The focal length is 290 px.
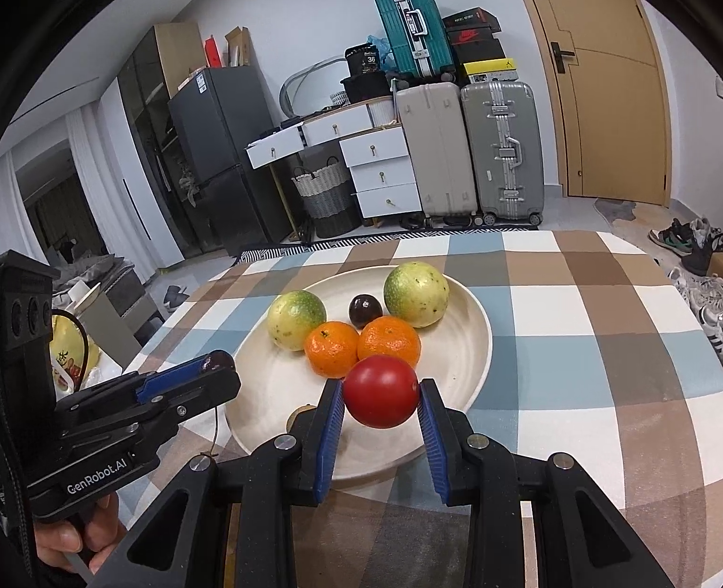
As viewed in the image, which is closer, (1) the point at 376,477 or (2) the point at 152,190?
(1) the point at 376,477

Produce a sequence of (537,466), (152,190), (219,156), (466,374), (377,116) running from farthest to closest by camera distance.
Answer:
(152,190) > (219,156) > (377,116) > (466,374) > (537,466)

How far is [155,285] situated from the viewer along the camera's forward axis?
103.58 inches

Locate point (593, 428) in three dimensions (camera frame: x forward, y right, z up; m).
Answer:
(0.114, 0.135, -0.076)

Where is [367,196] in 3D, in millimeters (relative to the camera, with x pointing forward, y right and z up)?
(1650, 28, 581)

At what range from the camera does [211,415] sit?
0.216 meters

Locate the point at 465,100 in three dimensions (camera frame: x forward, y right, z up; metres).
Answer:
(1.095, 0.478, 0.944)

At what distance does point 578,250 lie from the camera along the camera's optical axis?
10.03 inches

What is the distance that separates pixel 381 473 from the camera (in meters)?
0.142

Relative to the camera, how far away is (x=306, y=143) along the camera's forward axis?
5.018 ft

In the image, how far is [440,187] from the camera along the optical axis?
1.459 m

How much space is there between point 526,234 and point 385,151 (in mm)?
1326

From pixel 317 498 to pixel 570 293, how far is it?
0.255 m

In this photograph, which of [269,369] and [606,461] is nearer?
[606,461]

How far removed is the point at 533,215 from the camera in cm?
130.6

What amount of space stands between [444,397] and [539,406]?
63 mm

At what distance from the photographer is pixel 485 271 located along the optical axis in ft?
0.900

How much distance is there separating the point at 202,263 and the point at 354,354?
2742mm

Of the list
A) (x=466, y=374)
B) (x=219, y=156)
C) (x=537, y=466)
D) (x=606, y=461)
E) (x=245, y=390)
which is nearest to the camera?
(x=537, y=466)

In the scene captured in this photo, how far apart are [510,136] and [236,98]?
5.934 ft

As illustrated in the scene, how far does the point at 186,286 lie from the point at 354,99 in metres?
1.920

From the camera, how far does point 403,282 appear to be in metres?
0.208

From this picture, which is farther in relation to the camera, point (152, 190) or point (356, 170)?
point (152, 190)
